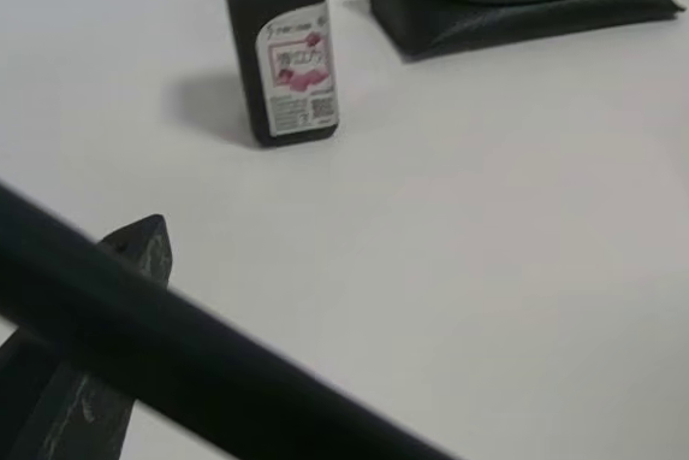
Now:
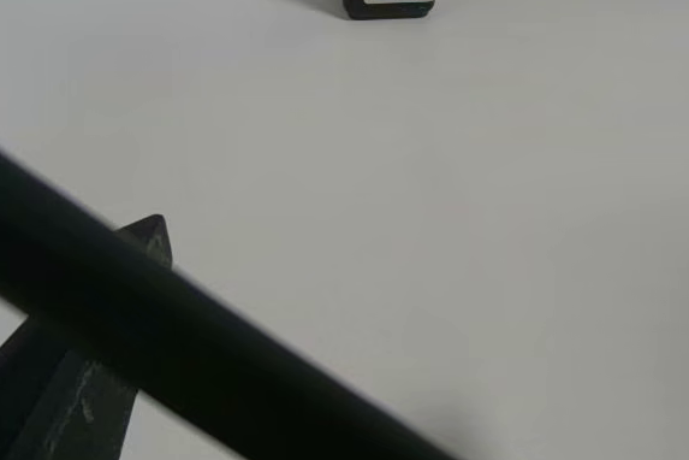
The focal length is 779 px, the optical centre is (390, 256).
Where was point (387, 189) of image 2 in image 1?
[312, 334]
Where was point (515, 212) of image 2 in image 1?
[429, 343]
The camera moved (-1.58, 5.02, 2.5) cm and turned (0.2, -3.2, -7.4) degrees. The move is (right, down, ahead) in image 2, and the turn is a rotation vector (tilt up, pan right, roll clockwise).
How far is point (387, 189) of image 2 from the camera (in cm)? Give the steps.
Match in image 1: (312, 334)
Lens distortion: small
With the camera's turn undone = (312, 334) rotated by (-0.2, 3.2, 7.4) degrees = (346, 329)
Disparity in y = 329 − 189 = 140 px
Pixels from centre = 329 − 256 = 73 px
Depth = (focal length × move down − pixels from centre × move ahead) ÷ disparity = (779 × 5.02 − 73 × 2.5) ÷ 140 = (3910.58 − 182.5) ÷ 140 = 3728.08 ÷ 140 = 26.6 cm
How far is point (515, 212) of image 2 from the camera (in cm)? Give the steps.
Match in image 1: (429, 343)
Lens distortion: small
With the camera's turn undone = (429, 343) rotated by (-0.2, 3.2, 7.4) degrees = (461, 353)
Disparity in y = 353 − 212 = 141 px
Pixels from centre = 353 − 256 = 97 px
Depth = (focal length × move down − pixels from centre × move ahead) ÷ disparity = (779 × 5.02 − 97 × 2.5) ÷ 141 = (3910.58 − 242.5) ÷ 141 = 3668.08 ÷ 141 = 26.0 cm
